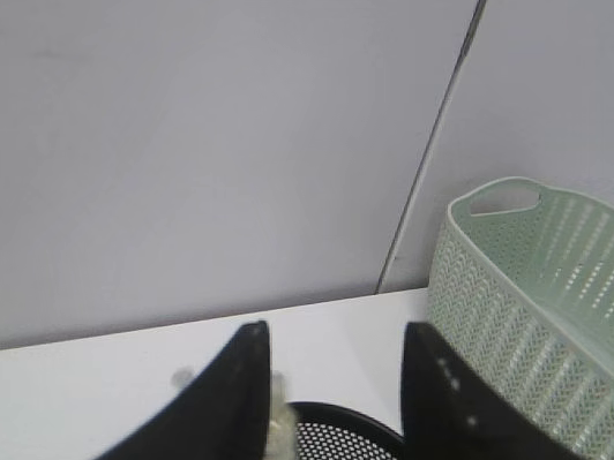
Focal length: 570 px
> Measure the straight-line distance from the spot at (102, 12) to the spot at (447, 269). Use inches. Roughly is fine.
About 9 in apart.
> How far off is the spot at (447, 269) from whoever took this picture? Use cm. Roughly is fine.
The depth is 32 cm.
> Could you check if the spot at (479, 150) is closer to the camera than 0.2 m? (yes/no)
no
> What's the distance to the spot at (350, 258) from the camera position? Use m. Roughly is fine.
0.38 m or so.
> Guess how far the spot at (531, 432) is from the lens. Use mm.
I'd estimate 77 mm.
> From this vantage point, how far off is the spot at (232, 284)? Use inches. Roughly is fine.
About 14 in from the camera.
